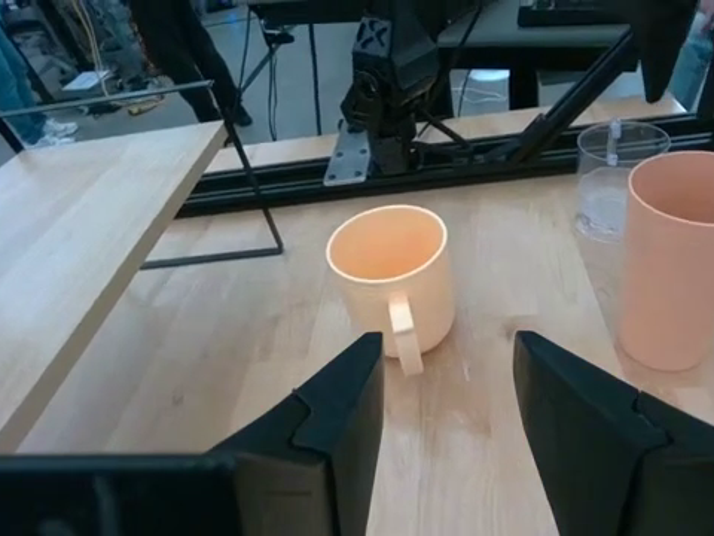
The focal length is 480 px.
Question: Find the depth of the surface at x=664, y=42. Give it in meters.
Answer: 0.307 meters.

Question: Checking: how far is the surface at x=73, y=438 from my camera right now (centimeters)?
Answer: 39.0 centimeters.

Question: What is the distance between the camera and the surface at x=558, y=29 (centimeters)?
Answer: 65.2 centimeters.

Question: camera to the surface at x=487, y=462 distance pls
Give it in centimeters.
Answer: 29.2 centimeters.

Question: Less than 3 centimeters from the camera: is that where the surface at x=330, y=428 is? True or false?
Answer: False.

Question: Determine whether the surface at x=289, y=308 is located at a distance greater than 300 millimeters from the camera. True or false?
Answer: True.

